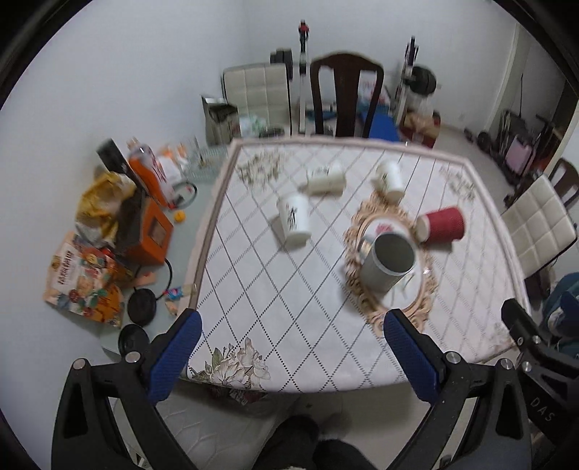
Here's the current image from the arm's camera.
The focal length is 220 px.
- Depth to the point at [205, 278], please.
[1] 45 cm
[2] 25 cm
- 1
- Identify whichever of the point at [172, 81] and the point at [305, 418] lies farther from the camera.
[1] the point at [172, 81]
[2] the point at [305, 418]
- 2
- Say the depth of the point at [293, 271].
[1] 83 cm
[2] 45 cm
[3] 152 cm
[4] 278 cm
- 2
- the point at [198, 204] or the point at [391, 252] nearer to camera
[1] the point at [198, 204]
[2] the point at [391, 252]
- 2
